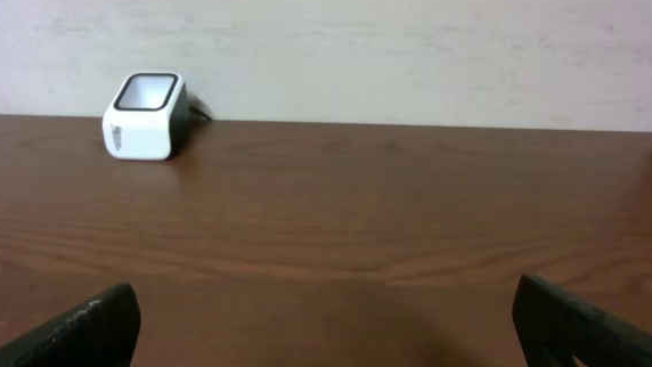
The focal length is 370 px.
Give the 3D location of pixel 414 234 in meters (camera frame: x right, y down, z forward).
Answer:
(0.089, 0.051, 0.377)

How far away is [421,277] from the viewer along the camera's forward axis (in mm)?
329

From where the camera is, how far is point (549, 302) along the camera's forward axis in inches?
3.29

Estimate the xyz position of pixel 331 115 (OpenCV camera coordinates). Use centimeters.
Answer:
(0.8, -11.1, 60.2)

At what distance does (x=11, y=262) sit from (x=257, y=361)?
25.2 cm

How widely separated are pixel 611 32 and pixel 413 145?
12.72 inches

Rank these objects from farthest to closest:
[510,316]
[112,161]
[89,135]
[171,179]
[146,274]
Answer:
1. [89,135]
2. [112,161]
3. [171,179]
4. [146,274]
5. [510,316]

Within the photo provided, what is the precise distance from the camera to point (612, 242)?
37.6cm

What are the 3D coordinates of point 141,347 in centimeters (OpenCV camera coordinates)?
(-13.2, 11.7, 26.2)

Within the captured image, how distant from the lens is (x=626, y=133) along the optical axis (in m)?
0.605

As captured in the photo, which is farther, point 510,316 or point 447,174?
point 447,174

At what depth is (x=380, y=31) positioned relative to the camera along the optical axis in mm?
533

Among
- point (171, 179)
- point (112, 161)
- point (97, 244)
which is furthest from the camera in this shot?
point (112, 161)

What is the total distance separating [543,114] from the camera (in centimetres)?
59.5

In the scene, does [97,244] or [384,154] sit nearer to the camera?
[97,244]

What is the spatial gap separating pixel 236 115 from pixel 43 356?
22.42 inches

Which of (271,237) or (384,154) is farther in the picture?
(384,154)

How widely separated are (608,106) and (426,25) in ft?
1.063

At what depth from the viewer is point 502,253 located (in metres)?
0.356

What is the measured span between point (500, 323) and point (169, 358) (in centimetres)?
24.8

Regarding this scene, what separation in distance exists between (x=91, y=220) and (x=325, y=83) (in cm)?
36.8

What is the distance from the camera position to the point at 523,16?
0.521m

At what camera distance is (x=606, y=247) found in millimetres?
368
